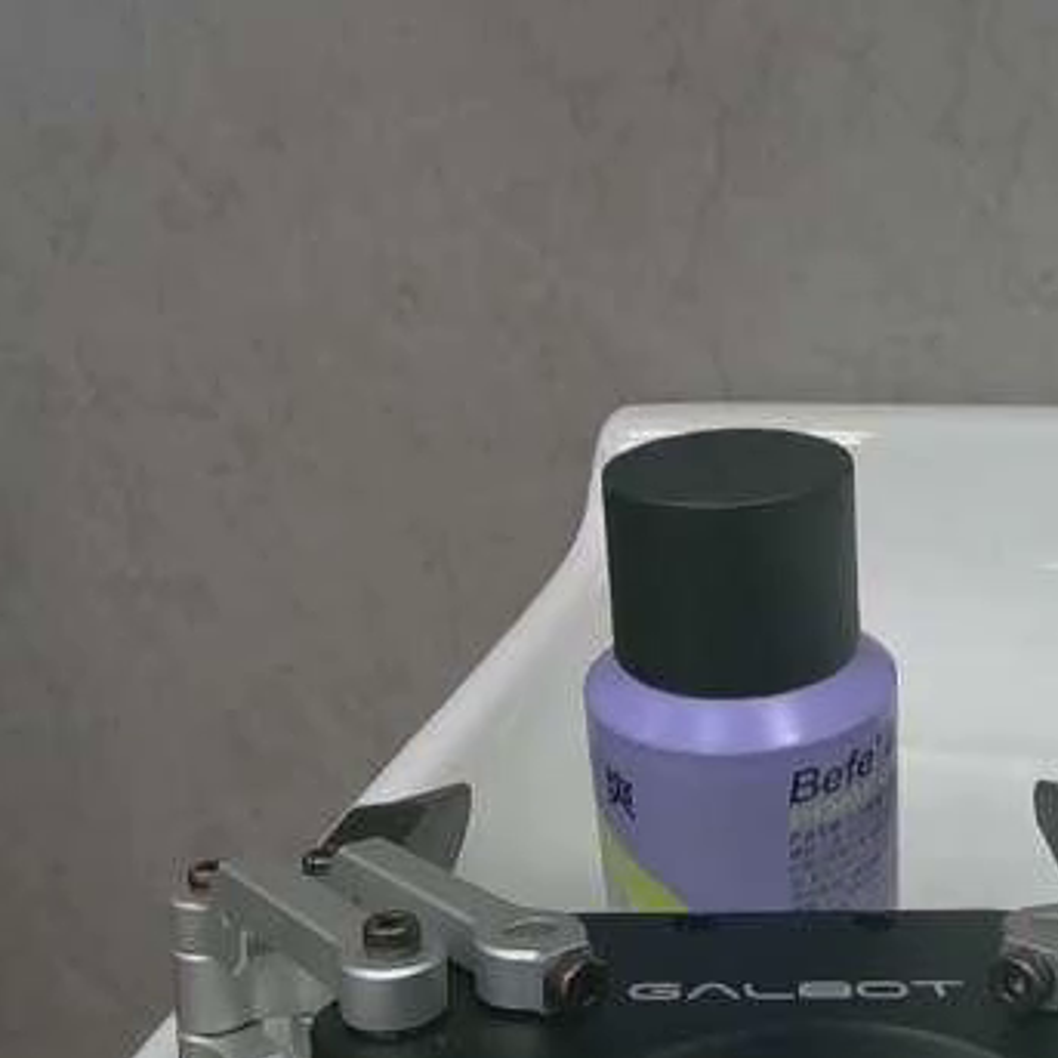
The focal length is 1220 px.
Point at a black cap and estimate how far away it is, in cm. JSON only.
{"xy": [732, 556], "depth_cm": 14.6}
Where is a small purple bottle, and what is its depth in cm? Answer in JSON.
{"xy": [738, 698], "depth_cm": 15.2}
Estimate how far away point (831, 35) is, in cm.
31.8
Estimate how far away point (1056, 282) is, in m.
0.327
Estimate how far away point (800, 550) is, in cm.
14.8
